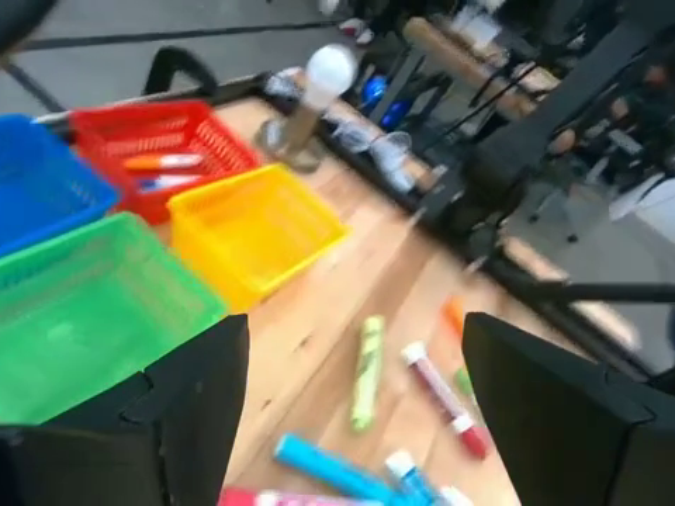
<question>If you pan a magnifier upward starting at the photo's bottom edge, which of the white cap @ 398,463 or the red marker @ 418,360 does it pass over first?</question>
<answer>the white cap</answer>
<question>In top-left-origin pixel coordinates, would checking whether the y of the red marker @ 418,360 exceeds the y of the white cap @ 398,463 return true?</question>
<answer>no</answer>
